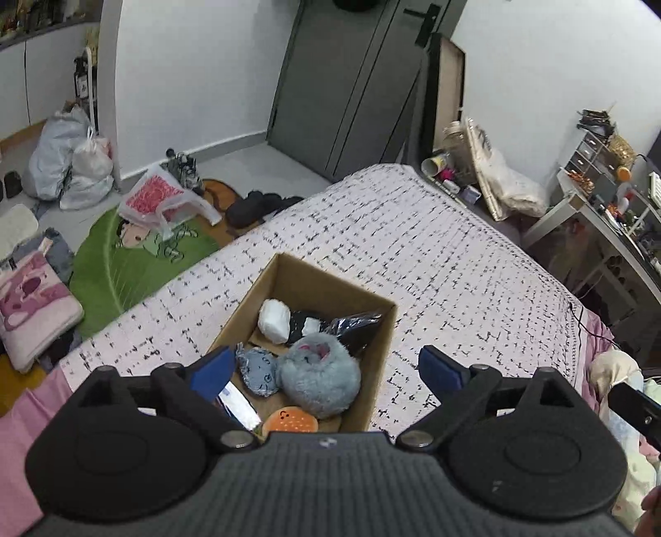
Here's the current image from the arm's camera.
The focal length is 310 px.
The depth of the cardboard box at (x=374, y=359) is 31.9 cm.
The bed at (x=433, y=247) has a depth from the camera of 60.2 cm.
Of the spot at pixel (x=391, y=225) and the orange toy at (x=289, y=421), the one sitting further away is the spot at pixel (x=391, y=225).
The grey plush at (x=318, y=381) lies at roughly 27.8 cm from the camera.
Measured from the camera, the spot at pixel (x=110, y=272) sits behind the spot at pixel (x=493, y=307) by 31.4 cm.
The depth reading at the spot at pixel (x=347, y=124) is 137.3 cm.
